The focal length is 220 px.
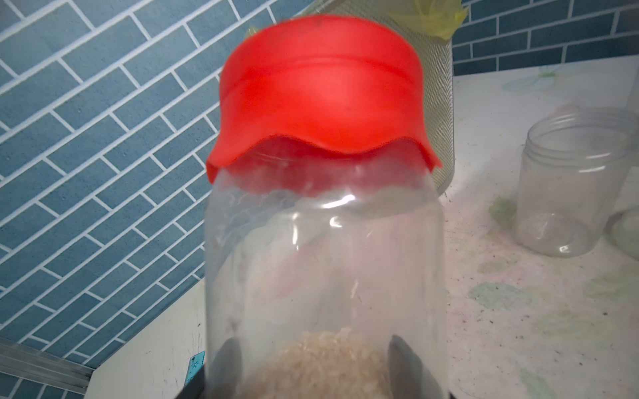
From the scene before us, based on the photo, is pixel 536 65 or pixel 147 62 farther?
pixel 536 65

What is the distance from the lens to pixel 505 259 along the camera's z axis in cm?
25.6

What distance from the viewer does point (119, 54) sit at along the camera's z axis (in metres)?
0.344

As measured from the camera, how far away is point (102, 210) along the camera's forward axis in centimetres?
39.2

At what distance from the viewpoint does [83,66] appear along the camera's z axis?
328 millimetres

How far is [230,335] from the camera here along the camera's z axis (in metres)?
0.090

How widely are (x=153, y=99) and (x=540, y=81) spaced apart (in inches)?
28.15

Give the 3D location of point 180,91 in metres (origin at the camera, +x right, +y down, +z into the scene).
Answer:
(-0.234, -0.204, 0.399)

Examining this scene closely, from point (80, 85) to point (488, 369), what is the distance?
0.606 meters

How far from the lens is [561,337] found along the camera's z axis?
0.643 feet

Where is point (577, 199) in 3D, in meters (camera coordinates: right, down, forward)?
(0.230, -0.012, 0.194)

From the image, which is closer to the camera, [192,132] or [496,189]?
[496,189]

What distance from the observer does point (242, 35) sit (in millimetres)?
424

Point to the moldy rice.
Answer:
(328,366)

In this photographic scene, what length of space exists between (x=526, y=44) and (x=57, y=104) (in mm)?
881

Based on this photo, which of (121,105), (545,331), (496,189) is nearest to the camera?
(545,331)

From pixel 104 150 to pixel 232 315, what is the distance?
433 mm

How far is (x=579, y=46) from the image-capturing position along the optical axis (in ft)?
1.442
